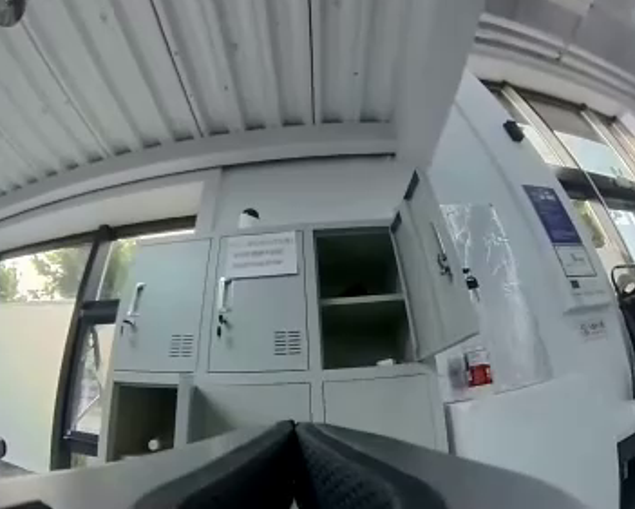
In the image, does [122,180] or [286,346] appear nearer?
[286,346]

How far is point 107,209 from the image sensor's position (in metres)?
1.665

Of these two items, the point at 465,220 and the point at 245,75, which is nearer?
the point at 465,220

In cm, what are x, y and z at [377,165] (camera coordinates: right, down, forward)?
(37.7, -56.1, 170.0)

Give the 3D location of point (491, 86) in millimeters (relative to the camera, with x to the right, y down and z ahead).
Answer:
(2394, -2355, 3225)

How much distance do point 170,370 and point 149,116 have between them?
1.615 m

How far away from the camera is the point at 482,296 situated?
2.682 feet

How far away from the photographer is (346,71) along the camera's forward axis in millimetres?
1441

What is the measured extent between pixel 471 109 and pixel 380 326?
2.195m

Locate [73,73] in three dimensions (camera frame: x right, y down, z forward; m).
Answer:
(-1.362, -1.104, 1.100)

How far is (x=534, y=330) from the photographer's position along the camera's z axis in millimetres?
753

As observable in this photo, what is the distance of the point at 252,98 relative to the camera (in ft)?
5.012

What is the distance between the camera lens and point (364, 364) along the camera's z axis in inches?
37.54

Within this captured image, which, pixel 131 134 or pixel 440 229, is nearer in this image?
pixel 440 229

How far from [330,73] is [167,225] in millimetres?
1486

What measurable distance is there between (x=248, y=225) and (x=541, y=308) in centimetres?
146.4

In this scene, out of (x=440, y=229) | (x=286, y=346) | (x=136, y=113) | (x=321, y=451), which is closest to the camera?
(x=321, y=451)

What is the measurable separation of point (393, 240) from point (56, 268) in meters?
2.551

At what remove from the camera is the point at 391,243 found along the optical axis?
3.029 ft

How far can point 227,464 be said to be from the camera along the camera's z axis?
0.063 meters

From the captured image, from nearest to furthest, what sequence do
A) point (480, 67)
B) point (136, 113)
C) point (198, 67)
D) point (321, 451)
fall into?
point (321, 451) → point (198, 67) → point (136, 113) → point (480, 67)

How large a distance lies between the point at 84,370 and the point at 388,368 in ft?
6.199

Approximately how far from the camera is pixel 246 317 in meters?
0.700
